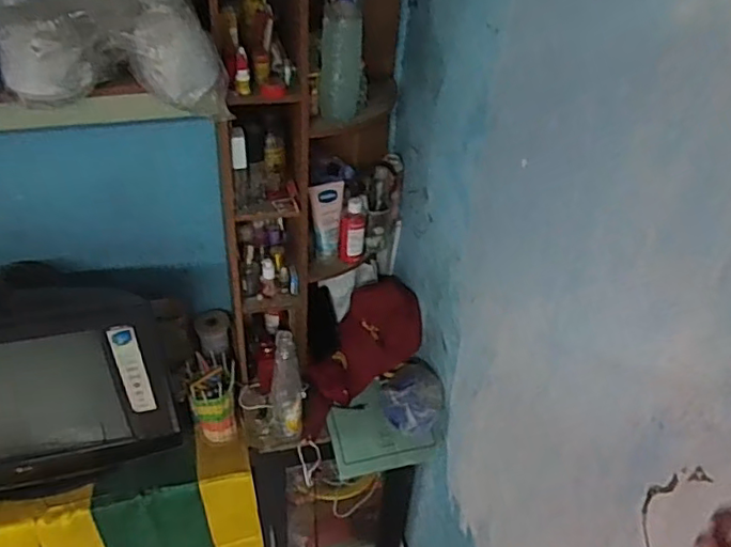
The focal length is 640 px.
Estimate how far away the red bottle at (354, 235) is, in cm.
133.8
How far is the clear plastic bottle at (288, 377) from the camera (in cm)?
129.5
